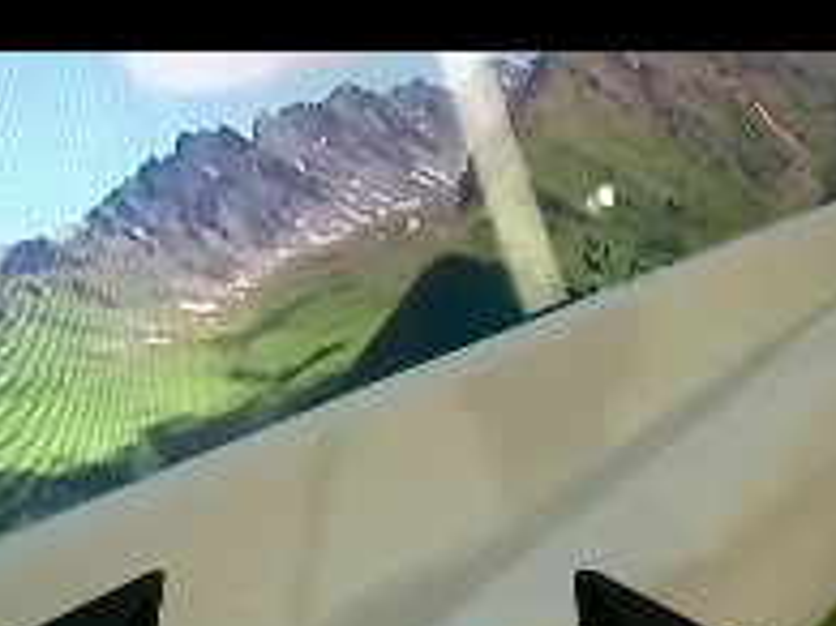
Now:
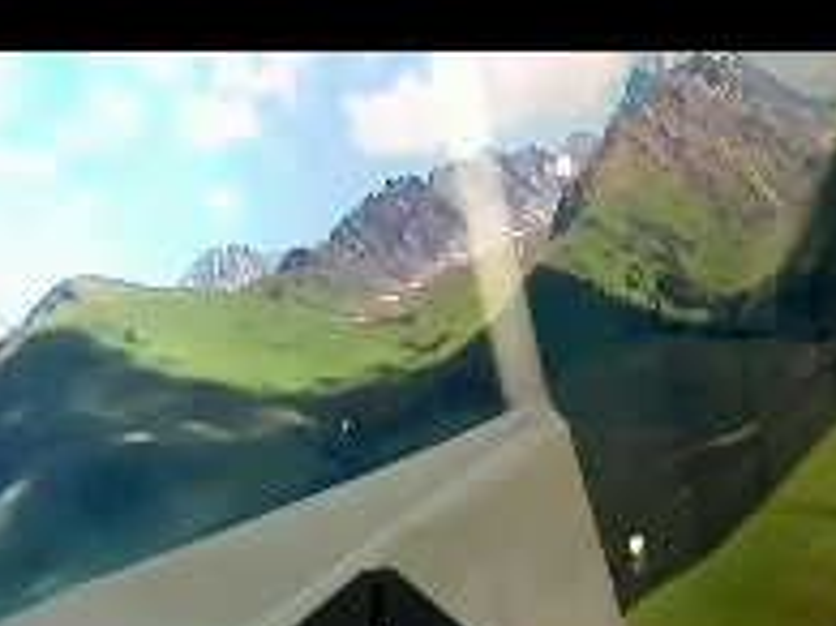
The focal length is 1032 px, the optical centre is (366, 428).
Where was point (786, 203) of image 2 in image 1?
[810, 149]
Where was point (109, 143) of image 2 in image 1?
out of view
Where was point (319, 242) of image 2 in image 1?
[67, 229]
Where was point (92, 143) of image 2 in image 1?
out of view
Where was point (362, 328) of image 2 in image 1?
[156, 353]
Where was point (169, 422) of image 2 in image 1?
out of view
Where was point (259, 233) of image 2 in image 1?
out of view
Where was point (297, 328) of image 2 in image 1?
[41, 360]
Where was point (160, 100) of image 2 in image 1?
out of view
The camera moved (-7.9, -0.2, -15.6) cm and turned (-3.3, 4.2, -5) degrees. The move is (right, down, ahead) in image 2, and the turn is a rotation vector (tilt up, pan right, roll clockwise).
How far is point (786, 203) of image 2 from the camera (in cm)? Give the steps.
Same point in image 1: (810, 149)
Lens distortion: small
With the camera's turn undone = (810, 149) rotated by (3.3, -4.2, 5) degrees = (754, 130)
Parallax in y = 130 - 203 = -73 px
Pixels from centre = 130 - 428 = -298 px
Depth = (focal length · move down - pixels from centre · move ahead) / parallax = (1032 · (-0.2) - (-298) · (-15.6)) / (-73) = (-206.4 - 4648.8) / (-73) = -4855.2 / (-73) = 66.5 cm
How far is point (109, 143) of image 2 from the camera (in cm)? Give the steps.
Same point in image 1: out of view, so can't triangulate
Estimated depth ≈ 37.9 cm
